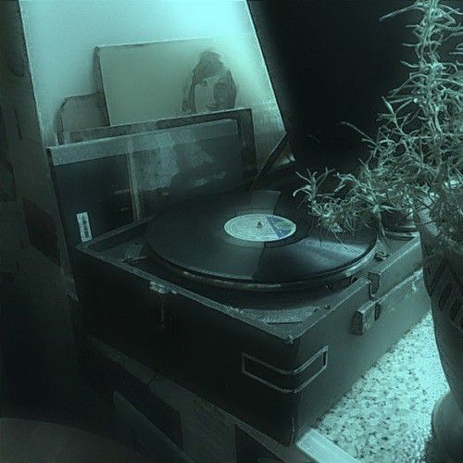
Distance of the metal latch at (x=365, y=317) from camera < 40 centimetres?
No
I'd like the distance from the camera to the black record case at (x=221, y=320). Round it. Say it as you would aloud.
Ninety-seven centimetres
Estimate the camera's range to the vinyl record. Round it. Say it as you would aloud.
One hundred thirteen centimetres
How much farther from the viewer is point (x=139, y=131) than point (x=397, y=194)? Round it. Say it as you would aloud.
Thirty-four centimetres
